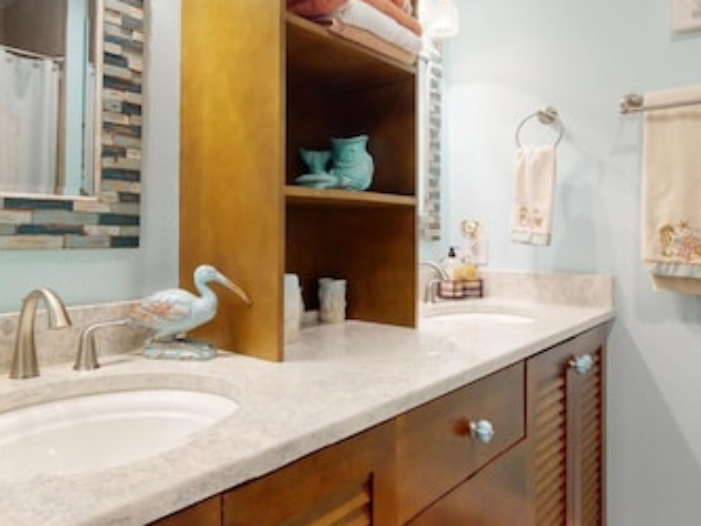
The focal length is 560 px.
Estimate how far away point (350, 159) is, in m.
1.356
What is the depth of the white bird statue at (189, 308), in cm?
107.0
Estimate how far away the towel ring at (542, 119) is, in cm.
202.3
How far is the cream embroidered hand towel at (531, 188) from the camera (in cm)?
197.0
